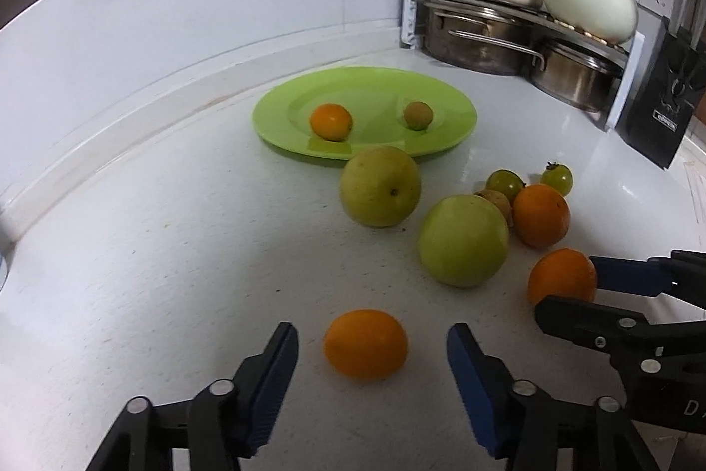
Can you estimate how wide the small orange fruit @ (365,344) actually is? Reply in plain English.
=> 1.4 inches wide.
Which is the far one, the small orange fruit @ (365,344) or the green plate? Reply in plain English.
=> The green plate is deeper.
What's the length of the vector from the green plate @ (374,96) to the small orange fruit @ (365,344)? Reply in plain English.
=> 11.5 inches
